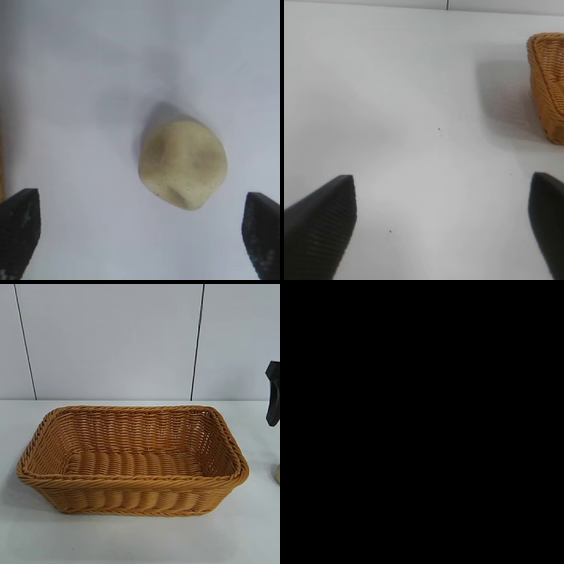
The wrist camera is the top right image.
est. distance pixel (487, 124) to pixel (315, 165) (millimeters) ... 258
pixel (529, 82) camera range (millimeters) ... 531
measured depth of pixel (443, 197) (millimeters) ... 393
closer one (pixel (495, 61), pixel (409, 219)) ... pixel (409, 219)
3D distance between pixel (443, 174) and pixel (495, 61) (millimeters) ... 270
